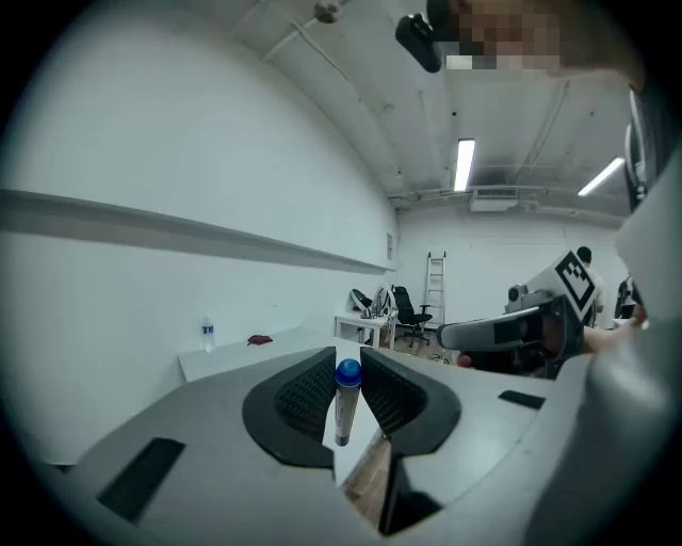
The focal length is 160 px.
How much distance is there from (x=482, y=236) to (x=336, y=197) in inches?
145.45

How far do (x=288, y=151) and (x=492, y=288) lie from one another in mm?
4400

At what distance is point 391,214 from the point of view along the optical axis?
346.5cm

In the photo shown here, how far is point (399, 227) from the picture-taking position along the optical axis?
13.218ft

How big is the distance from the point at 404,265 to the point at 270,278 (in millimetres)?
3478

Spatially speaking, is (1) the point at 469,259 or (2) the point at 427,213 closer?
(1) the point at 469,259

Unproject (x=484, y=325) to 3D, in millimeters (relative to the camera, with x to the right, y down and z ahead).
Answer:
(131, 50, 117)

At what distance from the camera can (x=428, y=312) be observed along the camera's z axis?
344.0 centimetres

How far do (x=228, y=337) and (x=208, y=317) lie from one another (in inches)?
7.37

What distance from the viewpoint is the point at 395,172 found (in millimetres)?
2292

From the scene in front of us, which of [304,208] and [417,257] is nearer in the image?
[304,208]

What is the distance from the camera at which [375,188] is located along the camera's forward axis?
2.546 m

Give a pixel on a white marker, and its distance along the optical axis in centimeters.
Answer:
(343, 411), 10.1 centimeters

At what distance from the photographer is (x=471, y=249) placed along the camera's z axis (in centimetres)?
316.0

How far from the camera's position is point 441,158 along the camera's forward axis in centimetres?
196.4

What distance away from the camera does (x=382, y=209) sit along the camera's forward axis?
286.2cm

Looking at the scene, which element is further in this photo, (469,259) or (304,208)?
(469,259)

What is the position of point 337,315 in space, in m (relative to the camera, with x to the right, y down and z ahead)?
(-0.067, 0.497, 1.816)
